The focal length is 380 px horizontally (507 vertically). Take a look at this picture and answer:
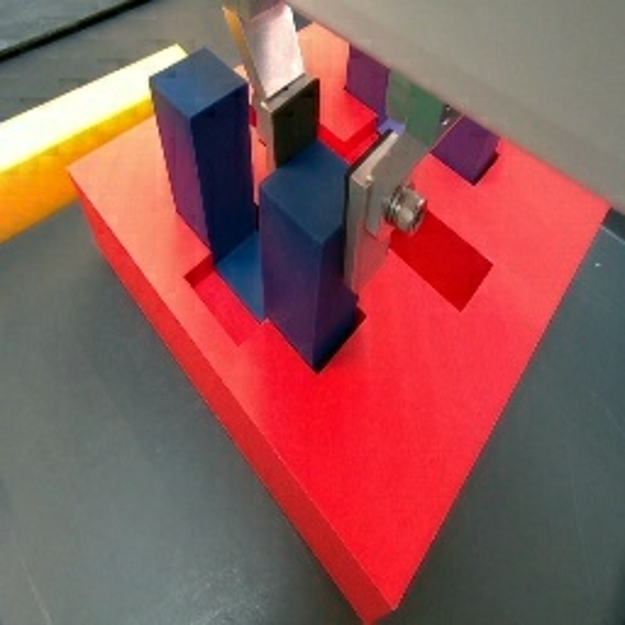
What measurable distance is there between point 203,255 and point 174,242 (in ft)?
0.055

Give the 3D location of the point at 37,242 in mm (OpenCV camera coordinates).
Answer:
(-181, -35, 255)

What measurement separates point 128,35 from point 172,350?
0.296 m

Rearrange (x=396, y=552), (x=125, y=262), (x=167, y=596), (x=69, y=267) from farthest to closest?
(x=69, y=267) → (x=125, y=262) → (x=167, y=596) → (x=396, y=552)

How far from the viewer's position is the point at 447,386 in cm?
16.3

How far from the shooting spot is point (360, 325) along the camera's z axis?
0.175 metres

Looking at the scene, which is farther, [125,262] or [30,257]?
[30,257]

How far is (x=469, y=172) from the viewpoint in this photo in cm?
22.3

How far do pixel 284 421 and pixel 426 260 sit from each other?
4.92 inches

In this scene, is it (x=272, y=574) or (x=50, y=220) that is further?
(x=50, y=220)

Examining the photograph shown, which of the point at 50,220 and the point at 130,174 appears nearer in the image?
the point at 130,174

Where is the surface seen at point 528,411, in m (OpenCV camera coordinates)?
(0.130, 0.043, 0.220)

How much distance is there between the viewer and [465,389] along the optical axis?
0.163 metres

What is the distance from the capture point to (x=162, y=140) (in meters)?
0.168

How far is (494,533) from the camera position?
0.189 metres

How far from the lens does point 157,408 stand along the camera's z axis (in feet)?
0.683

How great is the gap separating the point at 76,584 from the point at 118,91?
23.8 cm

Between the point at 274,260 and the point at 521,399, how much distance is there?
170 mm

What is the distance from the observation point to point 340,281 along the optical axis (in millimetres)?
138

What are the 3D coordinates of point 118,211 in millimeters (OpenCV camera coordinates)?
(-98, -40, 198)

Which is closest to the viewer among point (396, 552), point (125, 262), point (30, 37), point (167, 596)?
point (396, 552)

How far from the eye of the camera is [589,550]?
7.40 inches

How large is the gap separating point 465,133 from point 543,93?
0.601ft
